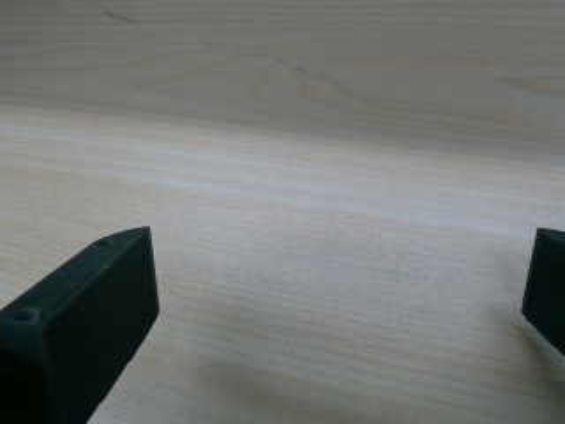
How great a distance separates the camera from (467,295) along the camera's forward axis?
0.445ft

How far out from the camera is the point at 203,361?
142 mm

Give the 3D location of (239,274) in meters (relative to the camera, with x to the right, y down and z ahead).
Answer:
(-0.017, 0.026, 0.159)

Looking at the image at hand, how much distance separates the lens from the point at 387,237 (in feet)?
0.51

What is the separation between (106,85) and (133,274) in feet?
0.68

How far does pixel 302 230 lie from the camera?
6.46 inches

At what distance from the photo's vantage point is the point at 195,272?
16.3 cm

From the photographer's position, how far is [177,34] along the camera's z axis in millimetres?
268

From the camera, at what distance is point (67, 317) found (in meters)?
0.06

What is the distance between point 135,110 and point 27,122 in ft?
0.24

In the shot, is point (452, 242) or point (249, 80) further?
point (249, 80)

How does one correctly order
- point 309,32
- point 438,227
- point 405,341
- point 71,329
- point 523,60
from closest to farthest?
point 71,329
point 405,341
point 438,227
point 523,60
point 309,32

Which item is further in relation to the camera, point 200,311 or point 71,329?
point 200,311

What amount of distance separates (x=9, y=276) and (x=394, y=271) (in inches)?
6.76

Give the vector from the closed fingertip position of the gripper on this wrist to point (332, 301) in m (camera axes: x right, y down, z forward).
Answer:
(0.004, 0.027, 0.033)

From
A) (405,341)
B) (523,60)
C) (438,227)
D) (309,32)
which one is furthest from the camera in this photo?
(309,32)

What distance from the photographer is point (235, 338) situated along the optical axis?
144 millimetres

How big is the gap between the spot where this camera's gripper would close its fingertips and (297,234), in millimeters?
53

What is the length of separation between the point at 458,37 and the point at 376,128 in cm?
8.1

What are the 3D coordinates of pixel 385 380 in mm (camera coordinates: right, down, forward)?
(35, 56, 126)

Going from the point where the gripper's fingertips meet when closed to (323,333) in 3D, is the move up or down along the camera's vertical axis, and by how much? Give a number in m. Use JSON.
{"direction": "down", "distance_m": 0.038}

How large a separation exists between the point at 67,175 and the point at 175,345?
0.12 m

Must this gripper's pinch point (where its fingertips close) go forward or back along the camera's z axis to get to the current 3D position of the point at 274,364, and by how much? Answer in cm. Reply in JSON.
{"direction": "forward", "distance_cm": 2.5}

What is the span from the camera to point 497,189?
0.513ft

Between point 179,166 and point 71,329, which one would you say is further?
point 179,166

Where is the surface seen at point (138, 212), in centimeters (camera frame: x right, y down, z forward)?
(-6.8, 0.0, 18.7)

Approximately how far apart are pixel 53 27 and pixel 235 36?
16.1 centimetres
